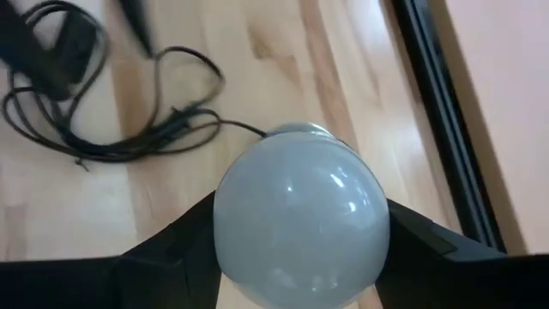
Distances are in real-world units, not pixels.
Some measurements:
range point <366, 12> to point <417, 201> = 23.4 centimeters
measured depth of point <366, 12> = 34.3 centimeters
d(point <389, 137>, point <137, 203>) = 26.9 centimeters
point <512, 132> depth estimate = 35.8 centimeters
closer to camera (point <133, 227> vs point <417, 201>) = point <133, 227>
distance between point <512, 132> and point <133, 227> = 45.5 centimeters
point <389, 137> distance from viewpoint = 31.8 centimeters
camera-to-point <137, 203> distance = 24.3 centimeters
